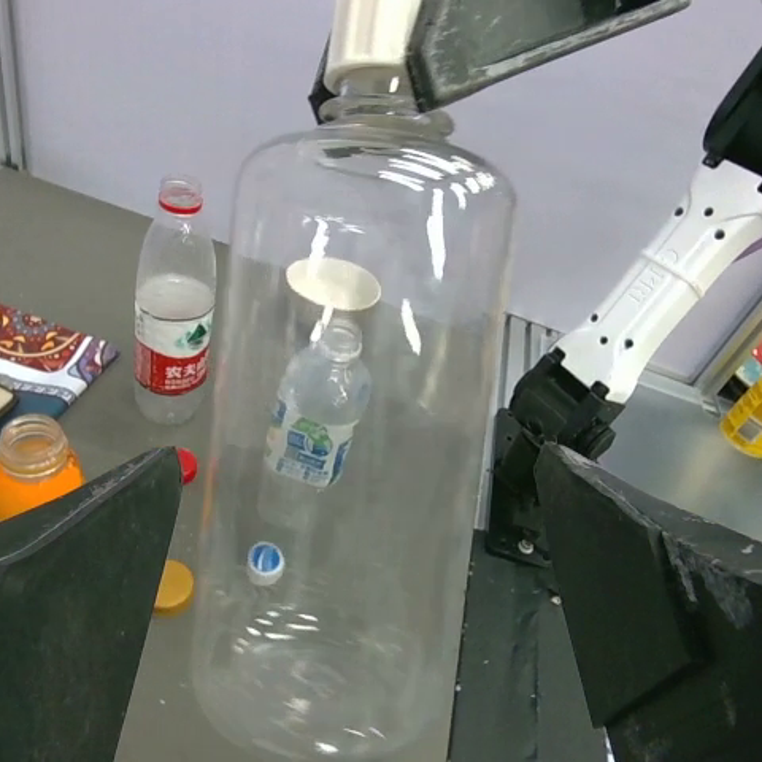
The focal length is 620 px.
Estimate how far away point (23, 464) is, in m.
0.380
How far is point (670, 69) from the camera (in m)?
0.642
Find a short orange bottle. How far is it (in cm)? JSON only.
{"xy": [37, 469], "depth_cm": 38.4}
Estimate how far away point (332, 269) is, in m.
0.125
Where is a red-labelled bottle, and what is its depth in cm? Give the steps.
Position in the image: (175, 286)
Opposite edges: (135, 300), (215, 300)
Size in pixels = 215 - 135 = 80 px
Physical size ≈ 6.1 cm
Depth = focal length × physical size / size in pixels = 620 × 6.1 / 80 = 47.3 cm
